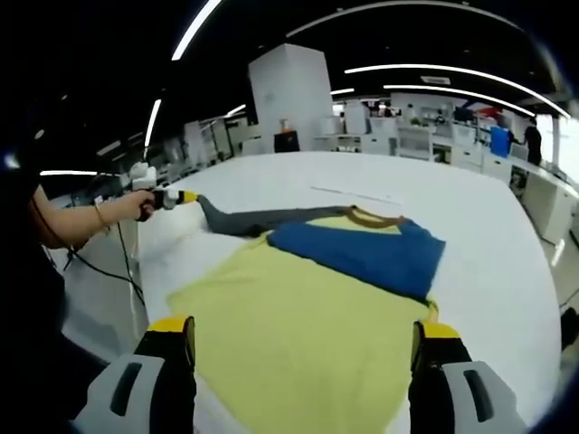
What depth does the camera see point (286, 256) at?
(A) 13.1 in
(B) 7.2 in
A
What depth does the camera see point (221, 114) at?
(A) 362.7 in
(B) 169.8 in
B
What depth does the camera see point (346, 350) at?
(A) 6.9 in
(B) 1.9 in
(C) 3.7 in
A
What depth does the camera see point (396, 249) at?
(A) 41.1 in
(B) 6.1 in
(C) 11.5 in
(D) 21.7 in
C
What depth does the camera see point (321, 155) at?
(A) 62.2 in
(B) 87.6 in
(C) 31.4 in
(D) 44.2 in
D
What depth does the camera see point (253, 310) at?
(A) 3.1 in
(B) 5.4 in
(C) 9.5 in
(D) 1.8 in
C
